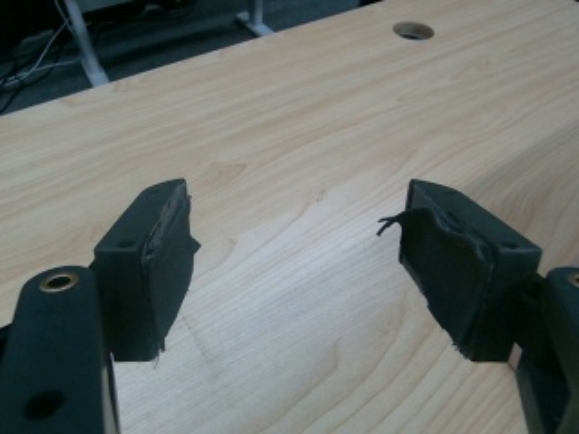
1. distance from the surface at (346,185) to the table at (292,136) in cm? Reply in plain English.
The straight-line distance between the surface at (346,185) and the table at (292,136) is 7.2 cm.
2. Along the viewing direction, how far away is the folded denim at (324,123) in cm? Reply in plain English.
I can't see the folded denim here.
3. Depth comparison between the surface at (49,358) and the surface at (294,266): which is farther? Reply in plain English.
Of the pair the surface at (49,358) and the surface at (294,266), the one farther out is the surface at (294,266).
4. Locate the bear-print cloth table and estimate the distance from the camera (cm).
I can't tell, because I don't see any bear-print cloth table.
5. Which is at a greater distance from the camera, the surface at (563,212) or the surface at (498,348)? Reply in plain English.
Between the surface at (563,212) and the surface at (498,348), the greater distance from the camera belongs to the surface at (563,212).
